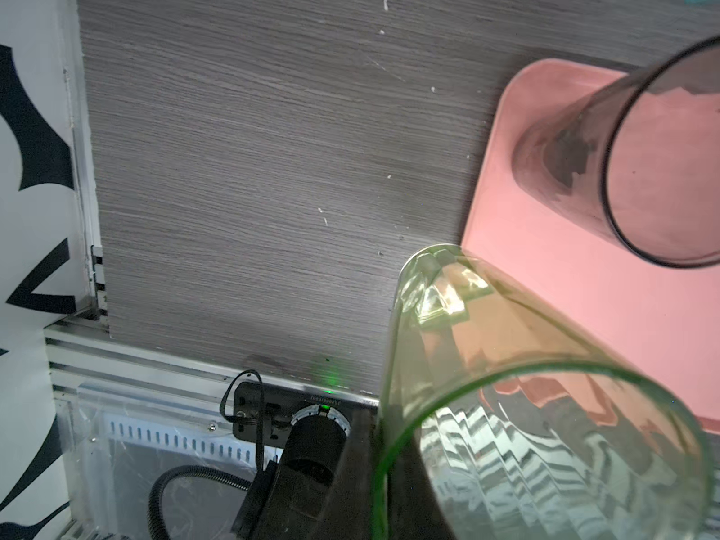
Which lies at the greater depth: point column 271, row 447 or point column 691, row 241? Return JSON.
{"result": "point column 271, row 447"}
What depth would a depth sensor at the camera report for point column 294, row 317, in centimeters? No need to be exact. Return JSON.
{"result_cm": 32}
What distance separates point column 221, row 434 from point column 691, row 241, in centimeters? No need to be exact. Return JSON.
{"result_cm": 44}
